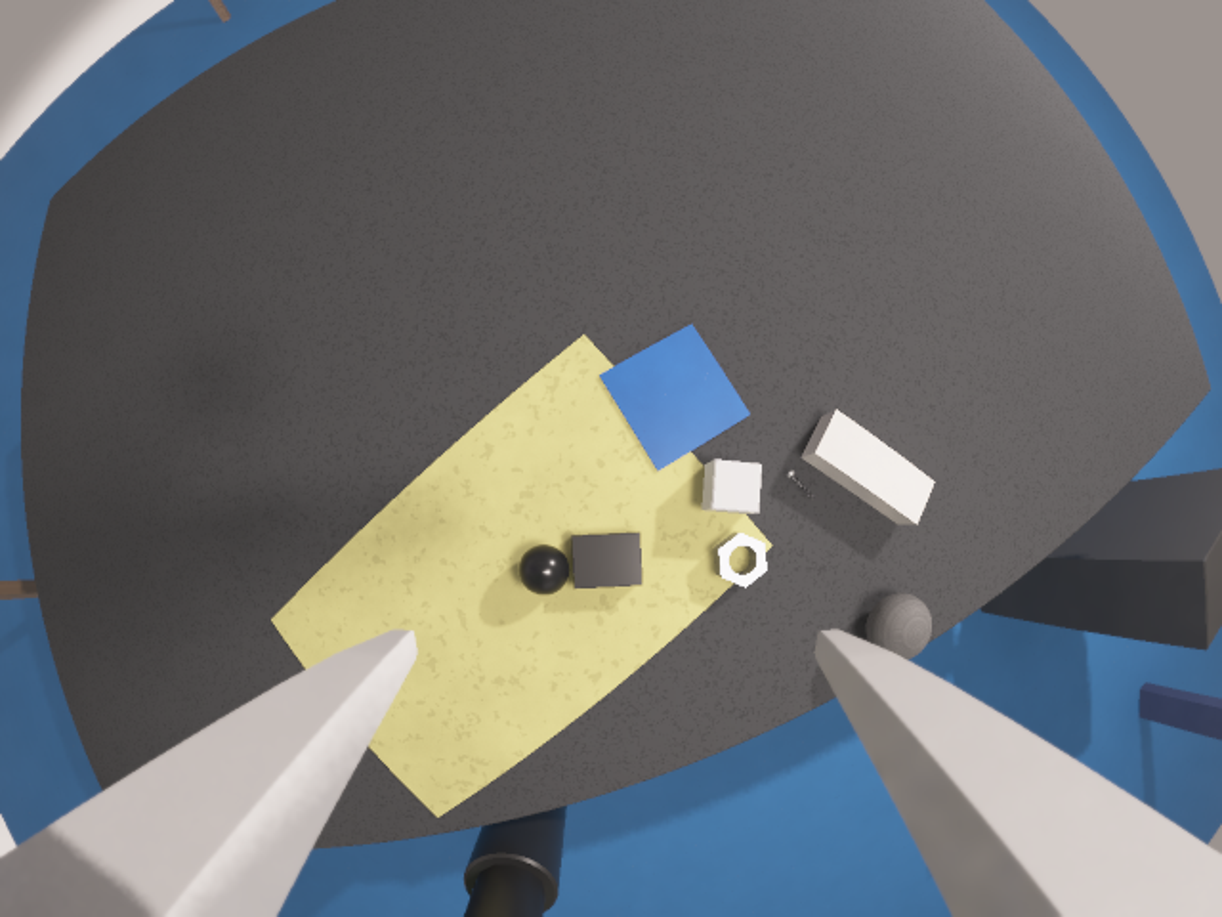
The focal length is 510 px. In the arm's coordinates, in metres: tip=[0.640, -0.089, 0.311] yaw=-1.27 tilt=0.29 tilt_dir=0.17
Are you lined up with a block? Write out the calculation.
Block: at (606, 560)
Where the gripper would land: (601, 558)
Offset right in the picture ≈ 0.004 m
Offset up in the picture ≈ -0.001 m
Picture right, in the arm's axes = (cos(yaw), sin(yaw)) = (cos(-1.27), sin(-1.27)) = (0.296, -0.955)
Picture up, in the arm's axes = (-sin(yaw), cos(yaw)) = (0.955, 0.296)
Move = offset right * picture right + offset up * picture up = 0.004 * (0.296, -0.955) + (-0.001) * (0.955, 0.296) = (0.000, -0.004) m
Target = tip + move = (0.640, -0.089) + (0.000, -0.004) = (0.640, -0.093) m
Length of the move = sqrt(0.000^2 + (-0.004)^2) = 0.004 m
Lined up (within 0.02 m)? 0.004 < 0.02, so yes
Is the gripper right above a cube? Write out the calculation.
Cube: at (732, 486)
Where the gripper would land: (601, 558)
Offset right in the picture ≈ 0.099 m
Offset up in the picture ≈ 0.055 m
Picture right, in the arm's axes = (cos(yaw), sin(yaw)) = (cos(-1.27), sin(-1.27)) = (0.296, -0.955)
Picture up, in the arm's axes = (-sin(yaw), cos(yaw)) = (0.955, 0.296)
Move = offset right * picture right + offset up * picture up = 0.099 * (0.296, -0.955) + 0.055 * (0.955, 0.296) = (0.082, -0.078) m
Target = tip + move = (0.640, -0.089) + (0.082, -0.078) = (0.722, -0.167) m
Length of the move = sqrt(0.082^2 + (-0.078)^2) = 0.113 m
Lined up (within 0.02 m)? 0.113 >= 0.02, so no
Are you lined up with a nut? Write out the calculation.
Nut: at (753, 564)
Where the gripper would land: (601, 558)
Offset right in the picture ≈ 0.123 m
Offset up in the picture ≈ -0.008 m
Picture right, in the arm's axes = (cos(yaw), sin(yaw)) = (cos(-1.27), sin(-1.27)) = (0.296, -0.955)
Picture up, in the arm's axes = (-sin(yaw), cos(yaw)) = (0.955, 0.296)
Move = offset right * picture right + offset up * picture up = 0.123 * (0.296, -0.955) + (-0.008) * (0.955, 0.296) = (0.029, -0.120) m
Target = tip + move = (0.640, -0.089) + (0.029, -0.120) = (0.669, -0.209) m
Length of the move = sqrt(0.029^2 + (-0.120)^2) = 0.123 m
Lined up (within 0.02 m)? 0.123 >= 0.02, so no
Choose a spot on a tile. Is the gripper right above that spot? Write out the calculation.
Tile: at (674, 396)
Where the gripper would land: (601, 558)
Offset right in the picture ≈ 0.062 m
Offset up in the picture ≈ 0.133 m
Picture right, in the arm's axes = (cos(yaw), sin(yaw)) = (cos(-1.27), sin(-1.27)) = (0.296, -0.955)
Picture up, in the arm's axes = (-sin(yaw), cos(yaw)) = (0.955, 0.296)
Move = offset right * picture right + offset up * picture up = 0.062 * (0.296, -0.955) + 0.133 * (0.955, 0.296) = (0.145, -0.020) m
Target = tip + move = (0.640, -0.089) + (0.145, -0.020) = (0.785, -0.109) m
Length of the move = sqrt(0.145^2 + (-0.020)^2) = 0.146 m
Lined up (within 0.02 m)? 0.146 >= 0.02, so no
